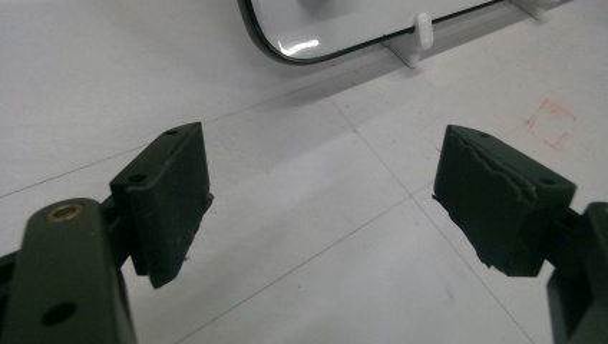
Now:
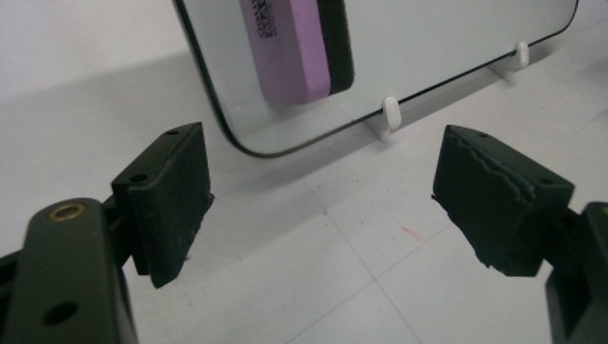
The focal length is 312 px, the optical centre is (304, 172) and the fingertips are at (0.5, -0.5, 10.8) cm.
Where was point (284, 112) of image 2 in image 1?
[316, 12]
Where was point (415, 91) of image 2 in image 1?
[448, 11]
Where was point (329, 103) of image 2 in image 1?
[361, 11]
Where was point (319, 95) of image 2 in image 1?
out of view
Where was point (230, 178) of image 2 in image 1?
[251, 93]
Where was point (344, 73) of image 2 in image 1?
out of view
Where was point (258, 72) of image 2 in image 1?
out of view
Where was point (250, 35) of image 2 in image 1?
out of view
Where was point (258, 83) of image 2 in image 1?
out of view
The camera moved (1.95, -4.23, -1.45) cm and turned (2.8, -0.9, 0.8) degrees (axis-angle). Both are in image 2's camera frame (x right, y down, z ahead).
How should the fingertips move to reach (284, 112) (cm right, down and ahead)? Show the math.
Same point in image 1: (316, 12)
Lens distortion: small
Corrected for the turn = (316, 12) rotated by (-2.8, 0.9, -0.8) degrees = (318, 31)
Disparity in y = 31 - 112 = -81 px
Pixels from centre = 31 - 172 = -141 px
Depth = (focal length * move down - pixels from centre * move ahead) / disparity = (312 * (-4.23) - (-141) * (-1.45)) / (-81) = (-1319.76 - 204.45) / (-81) = -1524.21 / (-81) = 18.8 cm
Right of the camera = (x - centre x) * depth / focal length = (284 - 304) * 18.8 / 312 = -1.2 cm
Down from the camera = (y - centre y) * depth / focal length = (112 - 172) * 18.8 / 312 = -3.6 cm
Offset = (right, down, depth) - fingertips = (-1.2, -3.6, 18.8) - (0.5, -0.5, 10.8) = (-1.7, -3.1, 8.0) cm
If I closed now, would that point be between the fingertips? no
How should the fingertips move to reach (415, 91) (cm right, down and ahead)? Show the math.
Same point in image 1: (448, 11)
Lens distortion: small
Corrected for the turn = (448, 11) rotated by (-2.8, 0.9, -0.8) degrees = (448, 27)
Disparity in y = 27 - 91 = -64 px
Pixels from centre = 27 - 172 = -145 px
Depth = (focal length * move down - pixels from centre * move ahead) / disparity = (312 * (-4.23) - (-145) * (-1.45)) / (-64) = (-1319.76 - 210.25) / (-64) = -1530.01 / (-64) = 23.9 cm
Right of the camera = (x - centre x) * depth / focal length = (415 - 304) * 23.9 / 312 = 8.5 cm
Down from the camera = (y - centre y) * depth / focal length = (91 - 172) * 23.9 / 312 = -6.2 cm
Offset = (right, down, depth) - fingertips = (8.5, -6.2, 23.9) - (0.5, -0.5, 10.8) = (8.0, -5.7, 13.1) cm
If I closed now, would that point be between the fingertips? no
